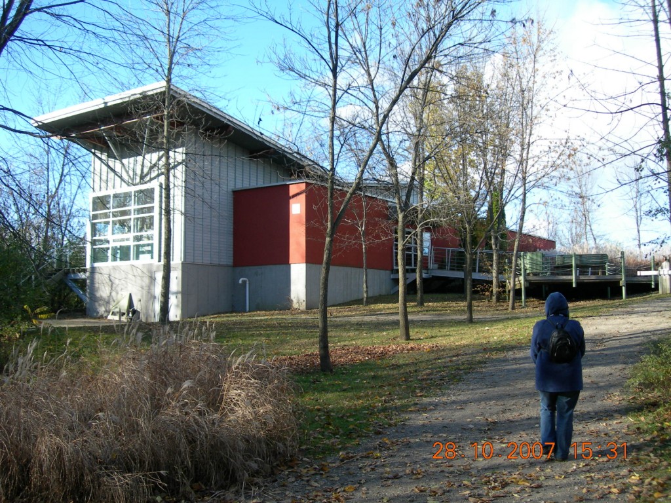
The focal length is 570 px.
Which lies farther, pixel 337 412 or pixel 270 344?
pixel 270 344

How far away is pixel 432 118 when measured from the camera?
640 inches

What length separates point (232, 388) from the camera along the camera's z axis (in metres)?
6.61

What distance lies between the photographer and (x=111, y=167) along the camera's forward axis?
718 centimetres

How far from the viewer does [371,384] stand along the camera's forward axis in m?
10.2

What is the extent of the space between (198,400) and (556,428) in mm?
3821

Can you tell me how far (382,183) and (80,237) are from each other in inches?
288

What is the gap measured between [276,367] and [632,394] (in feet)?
16.5

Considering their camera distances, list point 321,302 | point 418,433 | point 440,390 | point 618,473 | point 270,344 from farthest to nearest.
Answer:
1. point 270,344
2. point 321,302
3. point 440,390
4. point 418,433
5. point 618,473

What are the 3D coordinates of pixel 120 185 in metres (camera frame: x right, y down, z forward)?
(-9.79, -3.03, 25.81)

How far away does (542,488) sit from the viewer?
519cm

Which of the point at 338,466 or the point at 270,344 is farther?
the point at 270,344

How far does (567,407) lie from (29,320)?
10007 millimetres

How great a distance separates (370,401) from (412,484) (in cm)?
346

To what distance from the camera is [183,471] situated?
5.81m

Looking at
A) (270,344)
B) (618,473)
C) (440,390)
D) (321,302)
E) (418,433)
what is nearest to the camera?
(618,473)

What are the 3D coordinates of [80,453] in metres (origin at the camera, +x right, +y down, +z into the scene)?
(-2.44, 1.94, 5.45)

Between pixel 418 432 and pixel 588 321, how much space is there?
10.9 m

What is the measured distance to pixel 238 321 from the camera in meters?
20.7

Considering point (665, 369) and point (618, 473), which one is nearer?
point (618, 473)

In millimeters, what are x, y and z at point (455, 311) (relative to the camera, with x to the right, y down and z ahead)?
(4920, 2466, 23344)

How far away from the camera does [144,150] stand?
982cm

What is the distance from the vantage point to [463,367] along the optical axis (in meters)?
11.1
